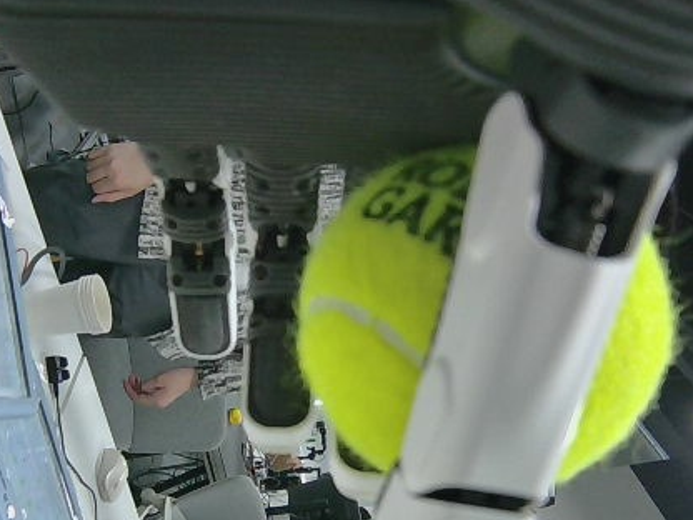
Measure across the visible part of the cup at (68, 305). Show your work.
Real size ≈ 6.3 cm
Endpoints: (68, 284), (68, 334)
Size in pixels = 334 - 284 = 50 px
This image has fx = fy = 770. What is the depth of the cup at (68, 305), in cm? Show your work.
Distance from the camera = focal length * real size / size in pixels = 770 * 6.3 / 50 = 97.0 cm
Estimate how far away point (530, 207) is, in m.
0.070
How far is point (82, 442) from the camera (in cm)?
107.3
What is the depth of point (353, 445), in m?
0.106
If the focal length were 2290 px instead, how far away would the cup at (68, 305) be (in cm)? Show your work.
Distance from the camera = focal length * real size / size in pixels = 2290 * 6.3 / 50 = 288.5 cm
